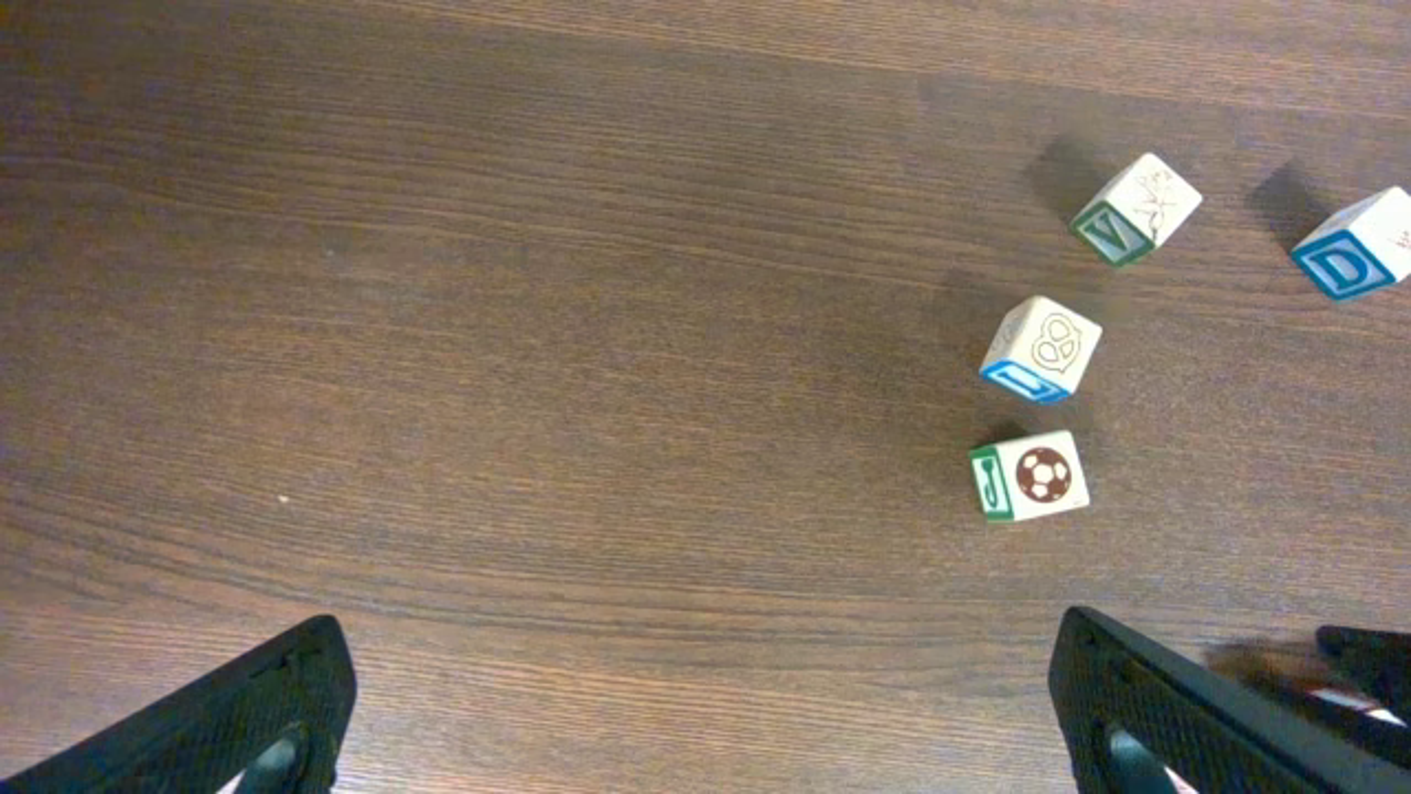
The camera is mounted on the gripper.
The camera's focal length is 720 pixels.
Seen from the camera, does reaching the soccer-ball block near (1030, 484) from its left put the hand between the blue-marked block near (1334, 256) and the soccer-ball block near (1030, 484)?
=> No
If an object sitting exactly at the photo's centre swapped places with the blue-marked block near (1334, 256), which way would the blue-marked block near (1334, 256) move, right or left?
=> Left
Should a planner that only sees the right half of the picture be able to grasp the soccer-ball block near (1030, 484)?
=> Yes
